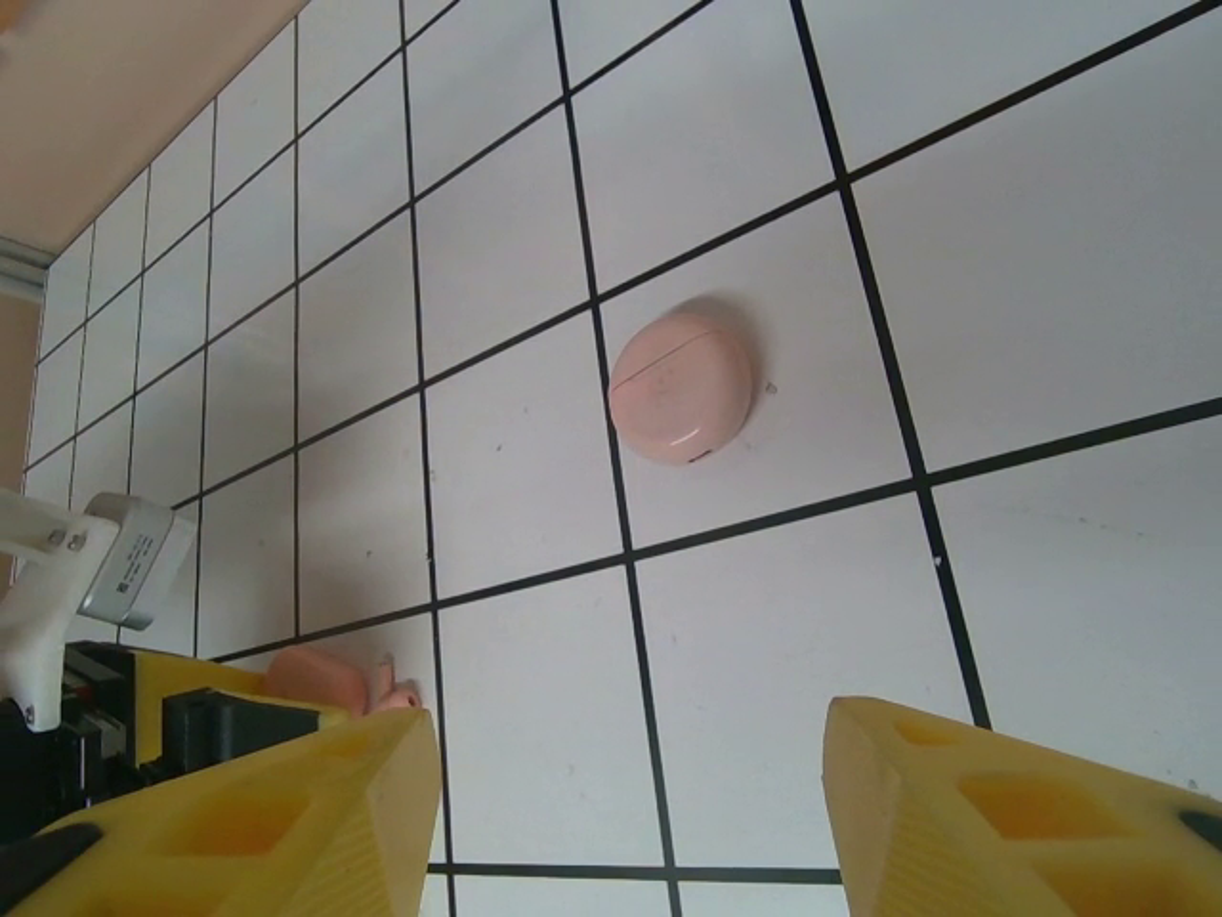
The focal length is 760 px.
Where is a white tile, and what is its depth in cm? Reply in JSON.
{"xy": [562, 793], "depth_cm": 26.2}
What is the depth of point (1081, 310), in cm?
19.3
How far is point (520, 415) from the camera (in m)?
0.305
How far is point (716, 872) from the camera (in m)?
0.225
